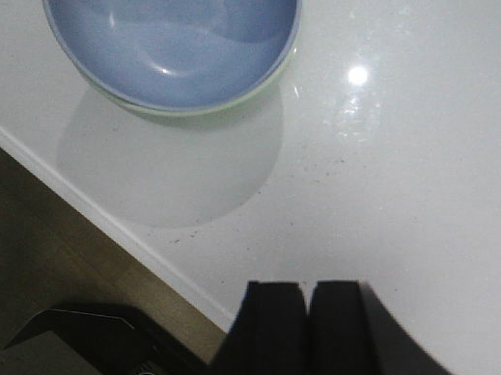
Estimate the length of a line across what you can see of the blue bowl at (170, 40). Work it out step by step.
True size ~ 12.3 cm
Edges: (59, 41), (292, 41)
Apparent size = 292 - 59 = 233 px
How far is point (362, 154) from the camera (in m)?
0.315
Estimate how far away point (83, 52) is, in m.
0.269
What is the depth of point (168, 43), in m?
0.330
